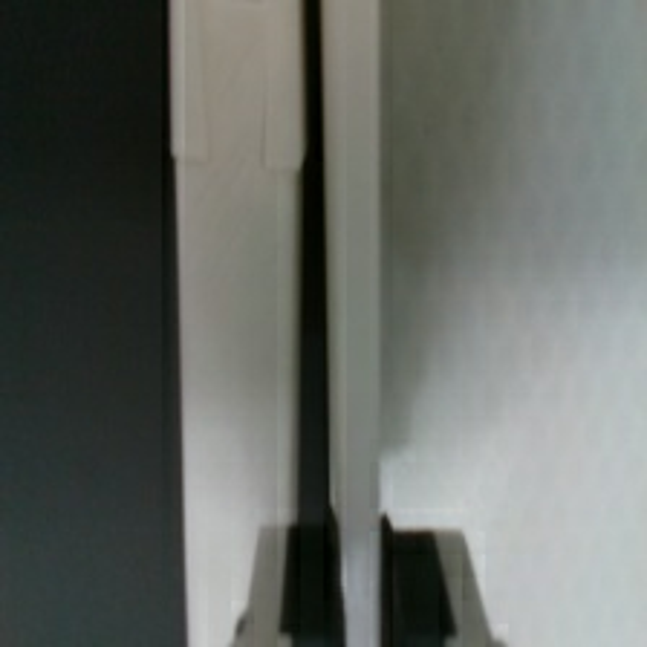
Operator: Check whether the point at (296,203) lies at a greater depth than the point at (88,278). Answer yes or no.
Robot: no
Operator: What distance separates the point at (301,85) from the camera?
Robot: The point at (301,85) sits about 79 millimetres away.
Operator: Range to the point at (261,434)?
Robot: Roughly 87 millimetres.
